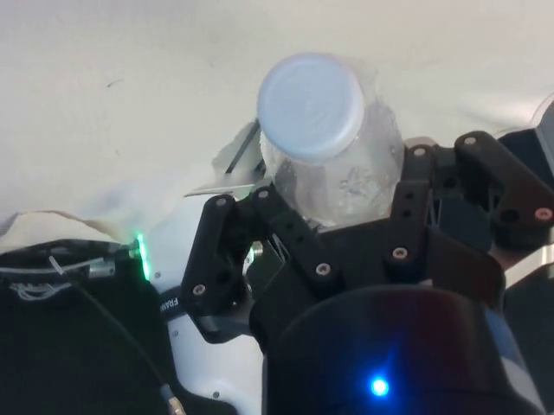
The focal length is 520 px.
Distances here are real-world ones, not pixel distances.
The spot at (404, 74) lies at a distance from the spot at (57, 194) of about 40.1 cm.
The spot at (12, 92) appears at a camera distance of 40.4 cm.
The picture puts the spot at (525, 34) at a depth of 50.9 cm.
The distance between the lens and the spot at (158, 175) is 59.9 cm.
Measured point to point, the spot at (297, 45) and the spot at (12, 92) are 22.5 cm apart.
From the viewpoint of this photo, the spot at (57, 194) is 60.2 cm away.
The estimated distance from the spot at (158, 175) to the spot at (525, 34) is 40.4 cm.
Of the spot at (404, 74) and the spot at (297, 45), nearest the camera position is the spot at (297, 45).
